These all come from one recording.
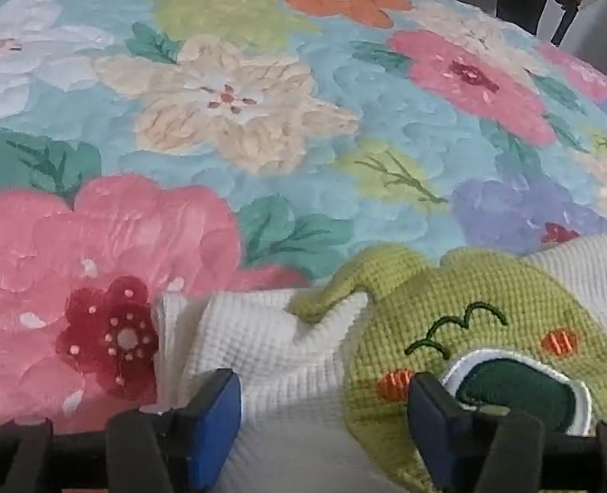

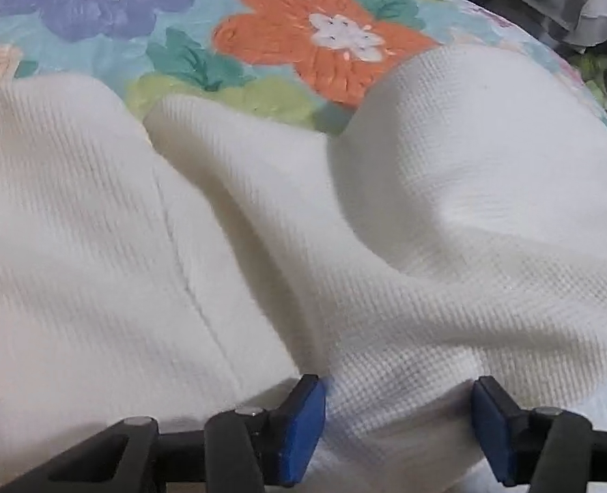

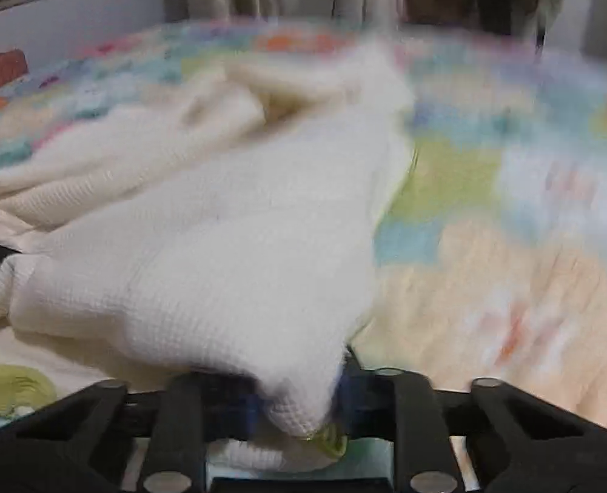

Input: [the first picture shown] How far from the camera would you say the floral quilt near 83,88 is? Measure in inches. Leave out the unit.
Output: 11.4
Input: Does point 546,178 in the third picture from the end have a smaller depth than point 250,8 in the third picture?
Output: Yep.
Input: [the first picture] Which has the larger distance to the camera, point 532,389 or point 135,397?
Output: point 135,397
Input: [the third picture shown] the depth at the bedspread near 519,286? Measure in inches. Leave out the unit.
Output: 8.5
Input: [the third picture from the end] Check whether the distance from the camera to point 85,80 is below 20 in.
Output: Yep.
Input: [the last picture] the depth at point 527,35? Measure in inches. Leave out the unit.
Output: 37.8
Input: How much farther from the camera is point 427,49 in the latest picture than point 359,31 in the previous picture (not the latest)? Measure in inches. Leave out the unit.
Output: 12.1
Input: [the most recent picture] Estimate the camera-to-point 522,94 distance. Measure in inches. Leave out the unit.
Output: 18.6
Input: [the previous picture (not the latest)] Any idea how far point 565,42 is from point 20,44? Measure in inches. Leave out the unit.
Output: 38.3
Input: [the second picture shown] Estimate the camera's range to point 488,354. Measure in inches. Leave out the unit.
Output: 5.2
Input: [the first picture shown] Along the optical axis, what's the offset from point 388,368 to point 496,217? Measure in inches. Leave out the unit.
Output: 6.3
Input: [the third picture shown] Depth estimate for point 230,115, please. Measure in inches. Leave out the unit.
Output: 10.4
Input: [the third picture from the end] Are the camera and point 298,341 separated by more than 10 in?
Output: Nope.
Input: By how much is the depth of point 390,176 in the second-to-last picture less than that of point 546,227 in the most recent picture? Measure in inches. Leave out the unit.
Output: 3.1
